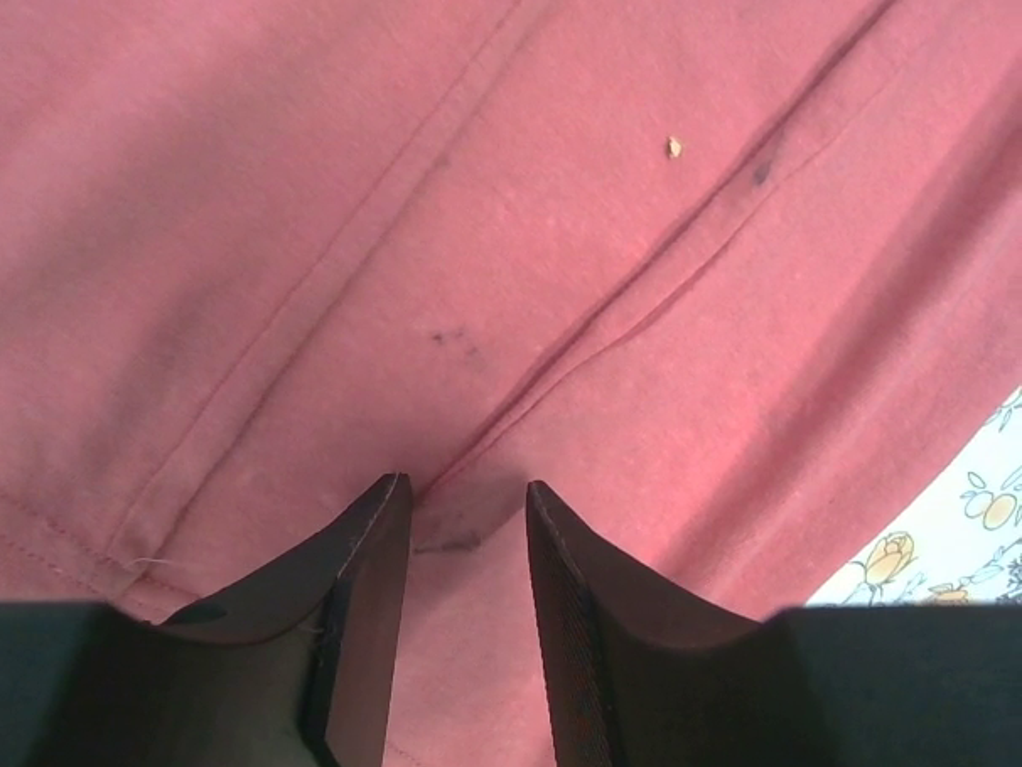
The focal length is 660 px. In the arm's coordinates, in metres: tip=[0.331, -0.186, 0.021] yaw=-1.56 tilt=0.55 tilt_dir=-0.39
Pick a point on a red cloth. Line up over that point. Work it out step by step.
Red cloth: at (282, 252)
Where the gripper would land: (457, 478)
Error right in the picture ≈ -0.034 m
Error up in the picture ≈ 0.053 m
Picture right, in the arm's axes = (cos(yaw), sin(yaw)) = (cos(-1.56), sin(-1.56)) = (0.011, -1.000)
Picture up, in the arm's axes = (-sin(yaw), cos(yaw)) = (1.000, 0.011)
Move = error right × picture right + error up × picture up = -0.034 × (0.011, -1.000) + 0.053 × (1.000, 0.011) = (0.053, 0.035) m
New position = tip + move = (0.331, -0.186) + (0.053, 0.035) = (0.384, -0.151) m
Length of the move = √(0.053² + 0.035²) = 0.064 m
Already lined up (within 0.02 m)? 0.064 ≥ 0.02, so no
